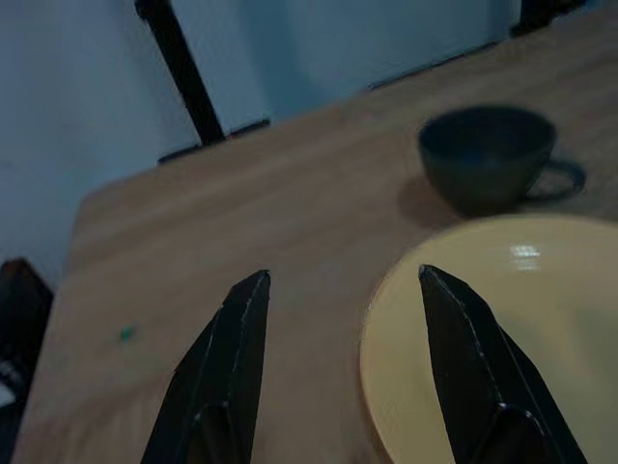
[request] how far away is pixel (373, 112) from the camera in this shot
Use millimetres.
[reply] Roughly 504 mm from the viewpoint.
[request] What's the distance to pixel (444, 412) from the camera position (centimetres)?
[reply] About 8.7 cm.
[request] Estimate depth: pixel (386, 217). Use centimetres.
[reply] It's roughly 34.6 cm from the lens.
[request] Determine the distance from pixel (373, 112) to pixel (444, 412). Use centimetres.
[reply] Roughly 46.1 cm.
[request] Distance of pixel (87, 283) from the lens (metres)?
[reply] Around 0.364 m.
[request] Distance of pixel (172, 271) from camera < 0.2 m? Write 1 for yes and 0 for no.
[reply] 0
